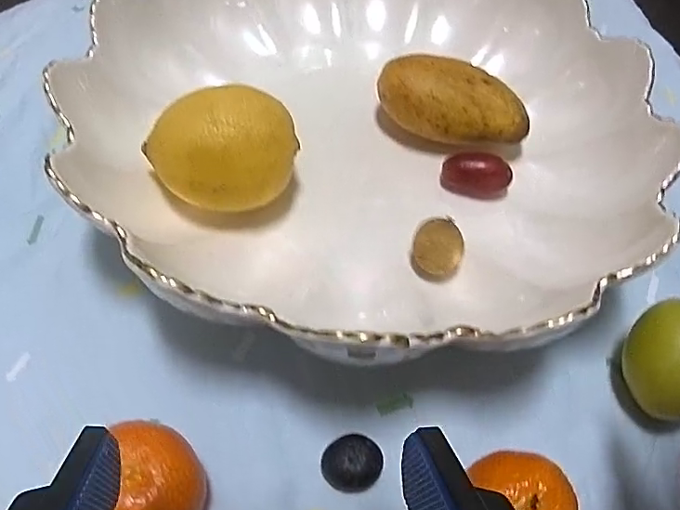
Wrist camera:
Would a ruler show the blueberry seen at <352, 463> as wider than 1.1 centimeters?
Yes
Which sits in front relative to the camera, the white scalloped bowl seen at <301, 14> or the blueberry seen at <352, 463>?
blueberry
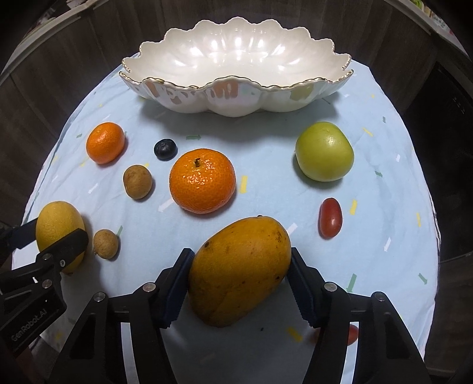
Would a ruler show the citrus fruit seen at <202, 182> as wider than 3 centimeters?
Yes
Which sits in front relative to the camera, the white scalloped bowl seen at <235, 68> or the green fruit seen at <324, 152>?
green fruit
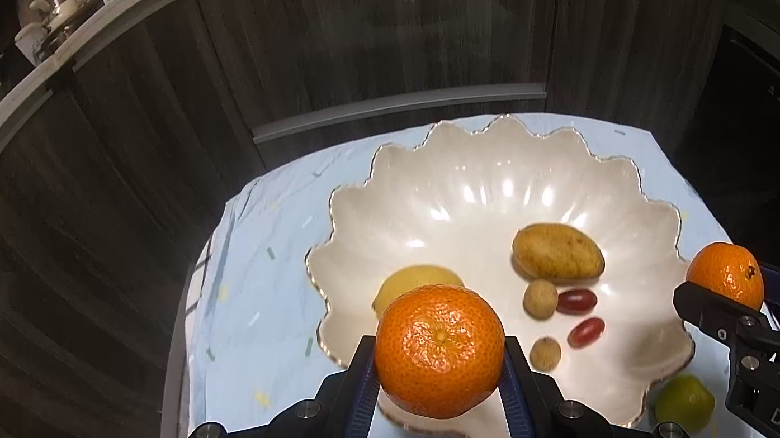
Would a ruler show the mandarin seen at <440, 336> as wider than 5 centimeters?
No
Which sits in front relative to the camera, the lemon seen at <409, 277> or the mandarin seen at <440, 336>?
mandarin
